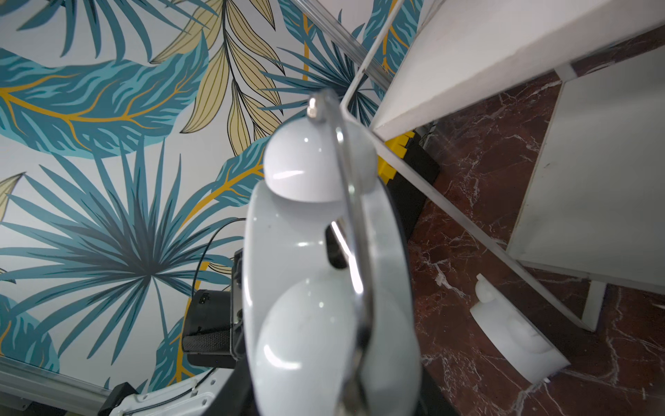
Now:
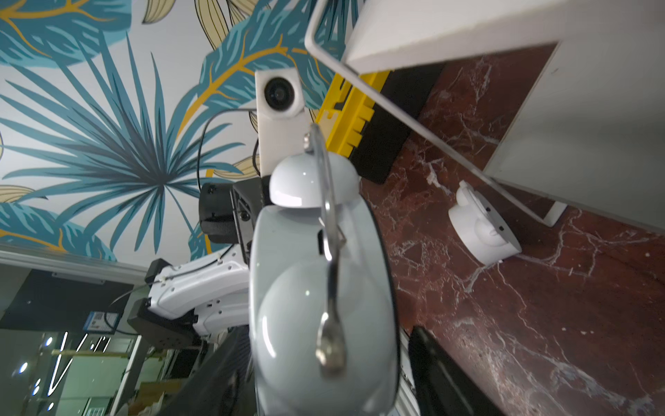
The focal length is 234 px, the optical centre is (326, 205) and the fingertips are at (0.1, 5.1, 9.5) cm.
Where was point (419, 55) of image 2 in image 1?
[453, 101]
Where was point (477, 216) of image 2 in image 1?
[508, 312]
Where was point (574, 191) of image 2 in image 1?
[615, 268]
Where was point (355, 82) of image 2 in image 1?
[379, 147]
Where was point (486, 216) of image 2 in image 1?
[518, 312]
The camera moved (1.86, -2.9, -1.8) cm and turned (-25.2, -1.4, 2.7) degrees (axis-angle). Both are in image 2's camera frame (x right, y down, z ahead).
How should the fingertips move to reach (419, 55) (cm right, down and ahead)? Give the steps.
In image 1: (453, 101)
Lens distortion: small
Corrected for the turn = (453, 101) rotated by (25.2, 1.4, -2.7) degrees = (505, -80)
Parallax in y = -80 - 55 = -135 px
Pixels from centre = -80 - 205 = -285 px
Depth = (focal length * move down - pixels from centre * move ahead) / parallax = (234 * (-2.9) - (-285) * (-1.8)) / (-135) = (-678.6 - 513) / (-135) = -1191.6 / (-135) = 8.8 cm
Right of the camera ≈ 3.5 cm
Down from the camera ≈ -5.2 cm
From the fingertips = (right, down, depth) - fingertips = (3.5, -5.2, 8.8) - (0.1, 5.1, 9.5) = (3.4, -10.3, -0.7) cm
Between the fingers? no
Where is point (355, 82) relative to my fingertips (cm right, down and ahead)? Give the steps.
In image 1: (379, 147)
Lens distortion: small
Corrected for the turn = (379, 147) rotated by (25.2, 1.4, -2.7) degrees = (393, 10)
Parallax in y = 10 - 82 = -72 px
Pixels from centre = 10 - 205 = -195 px
Depth = (focal length * move down - pixels from centre * move ahead) / parallax = (234 * (-2.9) - (-195) * (-1.8)) / (-72) = (-678.6 - 351) / (-72) = -1029.6 / (-72) = 14.3 cm
Right of the camera ≈ 1.7 cm
Down from the camera ≈ -7.0 cm
From the fingertips = (right, down, depth) - fingertips = (1.7, -7.0, 14.3) - (0.1, 5.1, 9.5) = (1.6, -12.1, 4.8) cm
Between the fingers? no
